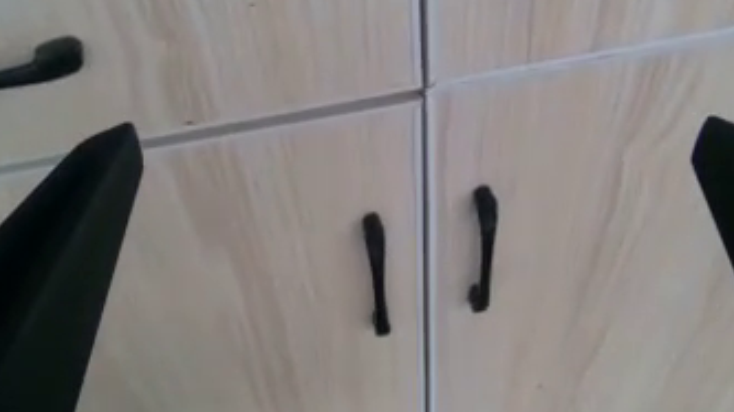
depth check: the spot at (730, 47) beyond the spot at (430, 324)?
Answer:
Nope.
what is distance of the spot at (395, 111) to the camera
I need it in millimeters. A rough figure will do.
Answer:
~422 millimeters.
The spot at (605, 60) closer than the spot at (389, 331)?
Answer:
Yep.
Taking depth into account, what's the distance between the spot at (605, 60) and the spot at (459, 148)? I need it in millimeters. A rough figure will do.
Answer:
~101 millimeters.
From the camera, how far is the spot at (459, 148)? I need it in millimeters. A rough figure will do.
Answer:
~449 millimeters.
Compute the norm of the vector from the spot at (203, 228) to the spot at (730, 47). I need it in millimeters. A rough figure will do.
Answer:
~343 millimeters.
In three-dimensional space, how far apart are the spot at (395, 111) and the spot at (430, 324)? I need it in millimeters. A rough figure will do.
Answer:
~237 millimeters.
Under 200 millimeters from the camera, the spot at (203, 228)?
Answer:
Nope.
